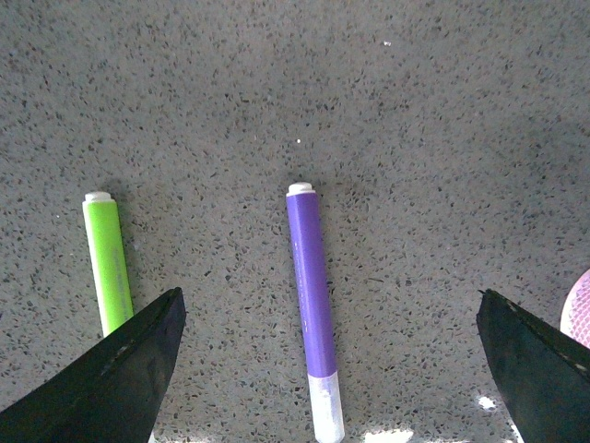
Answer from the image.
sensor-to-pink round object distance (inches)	7.5
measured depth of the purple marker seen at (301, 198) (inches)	7.1
